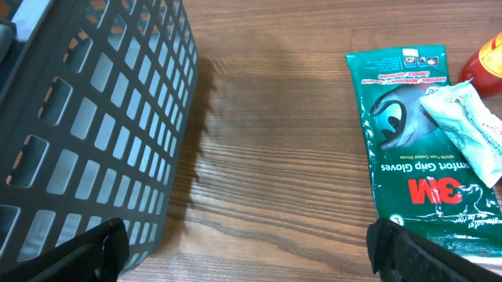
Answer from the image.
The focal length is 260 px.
(1) To lose sight of the green packet @ 433,197 as quickly as possible by panning, which way should the camera go, right or left?
Solution: Left.
(2) Would the bottle @ 481,70 have a smaller row number than the green packet @ 433,197 in an image array where row 0 is the top?
Solution: Yes.
(3) If the bottle @ 481,70 were moved to the opposite side of the gripper, would it then be to the right of the gripper from the camera's view?
Solution: No.
(4) Would a small leftward step of the gripper, as seen by the wrist camera, shrink its side-to-side gap to the bottle @ 481,70?
Solution: No.
